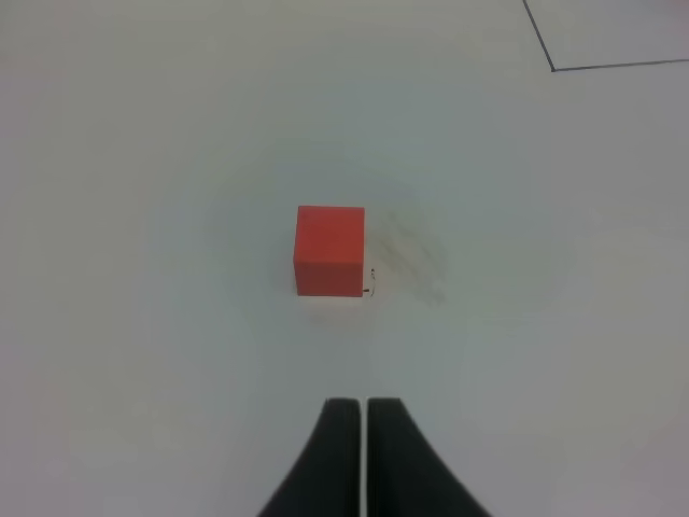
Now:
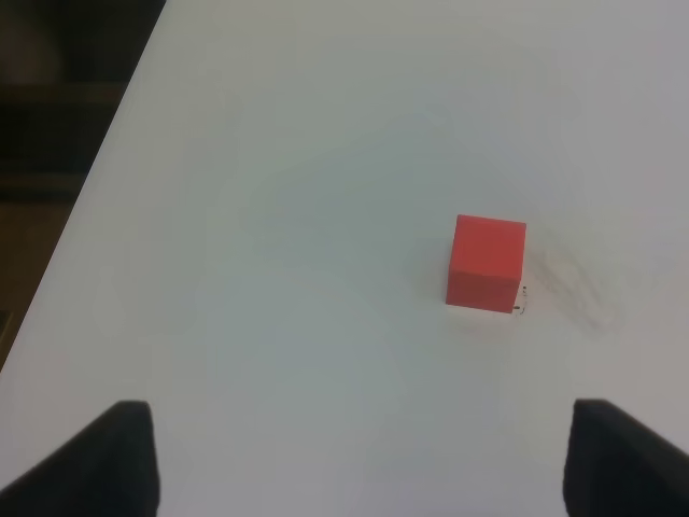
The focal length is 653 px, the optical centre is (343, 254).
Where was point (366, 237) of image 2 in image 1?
[214, 237]
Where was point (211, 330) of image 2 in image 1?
[54, 353]
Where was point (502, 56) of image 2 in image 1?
[335, 46]
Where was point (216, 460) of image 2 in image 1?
[70, 488]
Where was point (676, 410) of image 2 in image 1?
[515, 368]
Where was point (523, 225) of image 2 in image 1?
[362, 210]
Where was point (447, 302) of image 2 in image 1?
[299, 293]
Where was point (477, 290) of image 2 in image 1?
[325, 278]
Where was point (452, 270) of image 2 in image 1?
[297, 261]
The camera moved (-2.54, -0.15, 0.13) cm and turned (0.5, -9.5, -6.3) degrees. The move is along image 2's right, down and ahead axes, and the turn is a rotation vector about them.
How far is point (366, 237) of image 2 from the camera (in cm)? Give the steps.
Match in image 1: (214, 237)
Lens distortion: small
Without the rotation = (214, 237) rotated by (-0.5, 9.5, 6.3) degrees = (326, 235)
Disparity in x = 326 - 366 = -40 px
Pixels from centre = 326 - 343 = -17 px
Depth = (focal length × move right - pixels from centre × move ahead) / disparity = (653 × (-2.54) - (-17) × 0.13) / (-40) = (-1658.62 - (-2.21)) / (-40) = -1656.41 / (-40) = 41.4 cm
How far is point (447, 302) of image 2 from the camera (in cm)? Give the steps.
Match in image 1: (299, 293)
Lens distortion: small
Without the rotation = (299, 293) rotated by (-0.5, 9.5, 6.3) degrees = (403, 300)
Disparity in x = 403 - 447 = -44 px
Pixels from centre = 403 - 343 = 60 px
Depth = (focal length × move right - pixels from centre × move ahead) / disparity = (653 × (-2.54) - 60 × 0.13) / (-44) = (-1658.62 - 7.8) / (-44) = -1666.42 / (-44) = 37.9 cm
